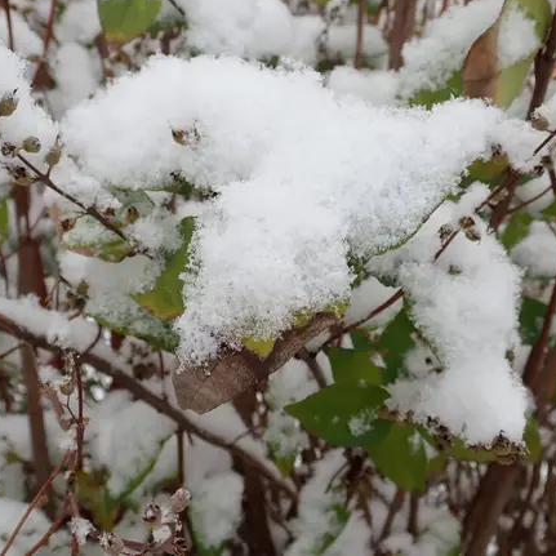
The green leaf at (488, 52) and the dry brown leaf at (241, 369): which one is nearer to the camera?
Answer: The dry brown leaf is closest.
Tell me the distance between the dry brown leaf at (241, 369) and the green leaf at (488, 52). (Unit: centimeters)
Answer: 13 cm
